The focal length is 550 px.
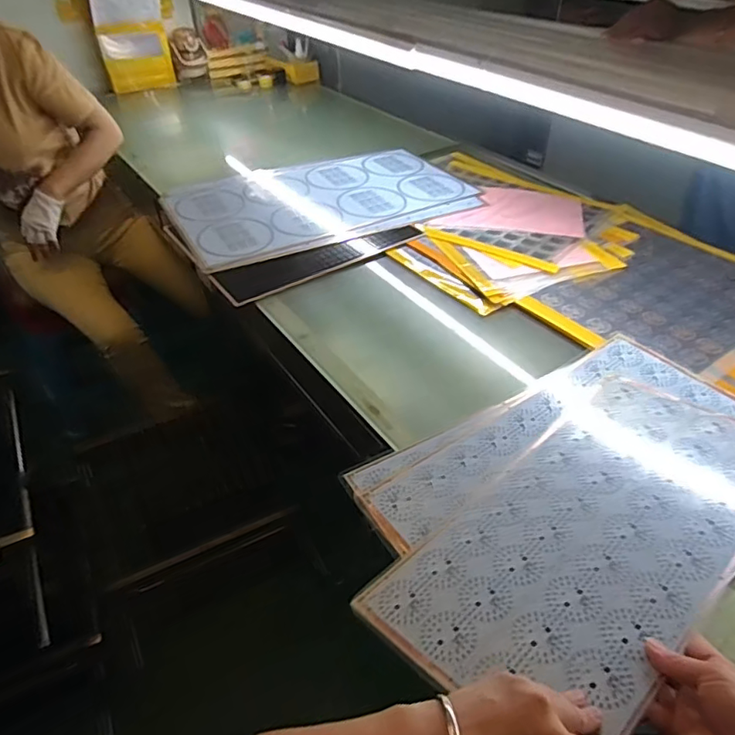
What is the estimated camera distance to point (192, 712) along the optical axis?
1088 mm

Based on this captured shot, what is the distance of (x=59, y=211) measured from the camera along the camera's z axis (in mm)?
1404

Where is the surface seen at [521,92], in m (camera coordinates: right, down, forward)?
(0.258, -0.458, 0.931)

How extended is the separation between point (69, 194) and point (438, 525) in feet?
4.517

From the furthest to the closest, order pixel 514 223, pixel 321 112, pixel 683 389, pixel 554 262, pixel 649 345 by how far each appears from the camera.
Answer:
pixel 321 112 > pixel 514 223 > pixel 554 262 > pixel 649 345 > pixel 683 389

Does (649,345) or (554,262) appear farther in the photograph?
(554,262)

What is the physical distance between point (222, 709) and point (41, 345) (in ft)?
3.668

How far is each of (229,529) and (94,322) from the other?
635mm

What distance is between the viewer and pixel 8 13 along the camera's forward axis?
1907mm

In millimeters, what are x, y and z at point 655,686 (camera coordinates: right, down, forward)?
(221, 245, 402)

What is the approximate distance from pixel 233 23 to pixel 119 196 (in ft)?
3.606

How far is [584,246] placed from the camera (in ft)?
3.442

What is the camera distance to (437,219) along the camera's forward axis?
117.1 centimetres

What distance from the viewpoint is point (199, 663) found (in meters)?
1.140

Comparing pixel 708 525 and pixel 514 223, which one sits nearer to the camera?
pixel 708 525

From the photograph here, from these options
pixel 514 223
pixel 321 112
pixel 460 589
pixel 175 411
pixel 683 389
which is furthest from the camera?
pixel 321 112

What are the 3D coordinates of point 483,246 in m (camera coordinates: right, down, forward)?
(0.225, -0.231, 1.063)

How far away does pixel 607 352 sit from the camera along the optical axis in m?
0.819

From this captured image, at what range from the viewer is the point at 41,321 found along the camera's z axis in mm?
1598

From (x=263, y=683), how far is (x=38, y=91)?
1428 mm

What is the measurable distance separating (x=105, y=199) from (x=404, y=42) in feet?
3.057

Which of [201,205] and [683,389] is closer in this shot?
[683,389]

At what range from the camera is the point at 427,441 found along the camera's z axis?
687 mm
